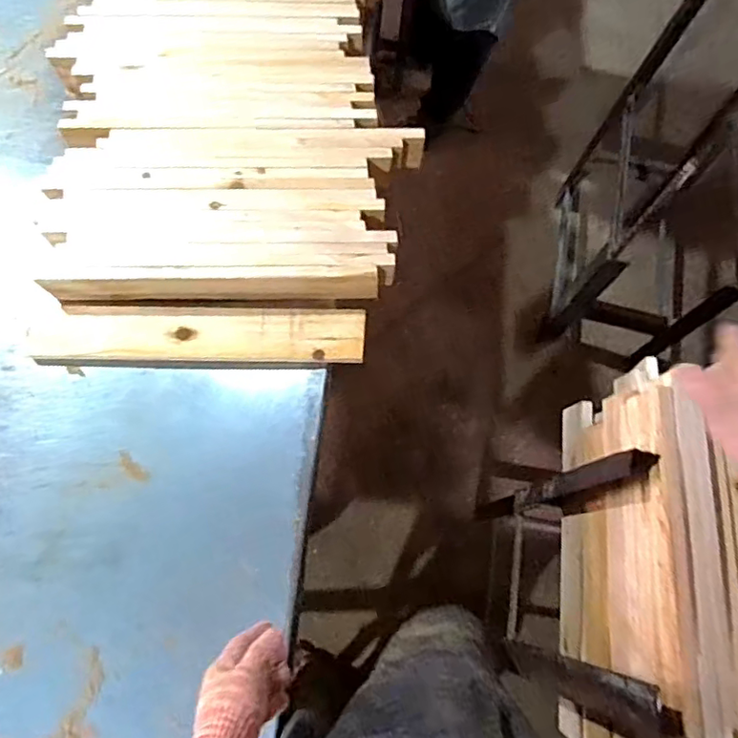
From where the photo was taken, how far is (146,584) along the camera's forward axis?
0.750 m

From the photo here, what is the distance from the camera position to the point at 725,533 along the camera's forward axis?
70.7cm

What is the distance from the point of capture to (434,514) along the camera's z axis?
1.453 metres

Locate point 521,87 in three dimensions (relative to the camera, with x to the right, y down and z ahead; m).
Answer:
(0.476, -0.889, 1.708)

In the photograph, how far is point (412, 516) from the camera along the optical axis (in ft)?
4.781

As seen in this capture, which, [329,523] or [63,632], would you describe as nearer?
[63,632]

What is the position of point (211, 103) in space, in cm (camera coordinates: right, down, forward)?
(-25.9, -43.7, 87.3)

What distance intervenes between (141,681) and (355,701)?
269mm

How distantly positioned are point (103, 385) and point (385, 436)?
788mm

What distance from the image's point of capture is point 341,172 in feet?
2.785

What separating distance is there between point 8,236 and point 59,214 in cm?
9.2

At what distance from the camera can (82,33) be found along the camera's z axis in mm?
910

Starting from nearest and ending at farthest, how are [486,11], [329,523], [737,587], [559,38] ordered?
[737,587], [486,11], [329,523], [559,38]

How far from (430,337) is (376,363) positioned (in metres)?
0.170

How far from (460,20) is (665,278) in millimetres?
881

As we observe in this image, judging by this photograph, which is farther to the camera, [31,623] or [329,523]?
[329,523]

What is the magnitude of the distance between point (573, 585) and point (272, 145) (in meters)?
0.837

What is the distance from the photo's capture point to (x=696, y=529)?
708mm

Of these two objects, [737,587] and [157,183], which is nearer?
[737,587]

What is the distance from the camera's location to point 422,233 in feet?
4.923

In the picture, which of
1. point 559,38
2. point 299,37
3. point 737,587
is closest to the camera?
point 737,587

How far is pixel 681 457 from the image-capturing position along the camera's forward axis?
0.725m

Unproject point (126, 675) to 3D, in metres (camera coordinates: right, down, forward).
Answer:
(-0.299, 0.371, 0.714)
